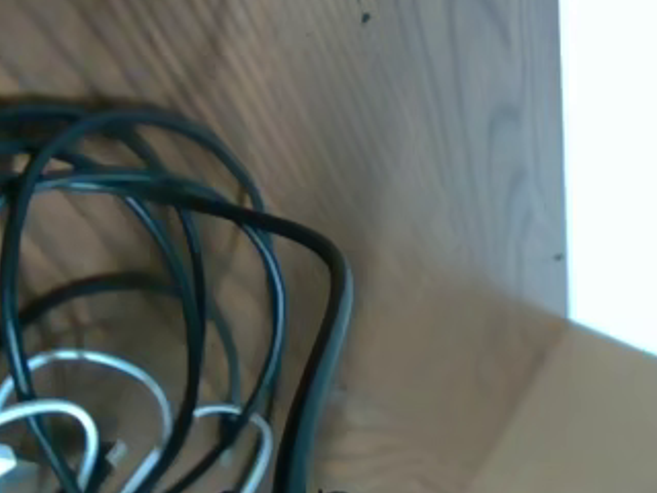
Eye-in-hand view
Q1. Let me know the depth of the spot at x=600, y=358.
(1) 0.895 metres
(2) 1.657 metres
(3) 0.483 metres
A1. (1) 0.895 metres

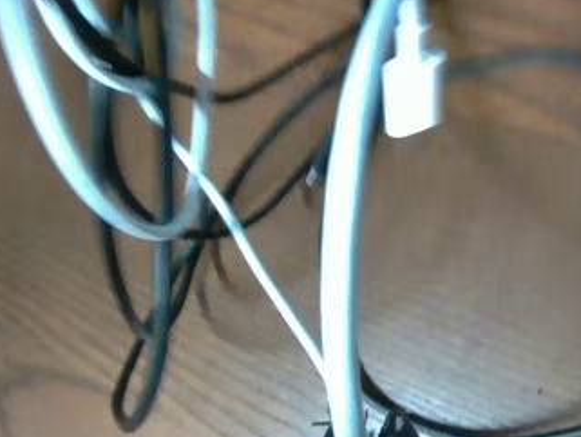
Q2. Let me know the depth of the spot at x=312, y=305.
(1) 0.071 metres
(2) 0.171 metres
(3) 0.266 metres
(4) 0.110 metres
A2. (3) 0.266 metres

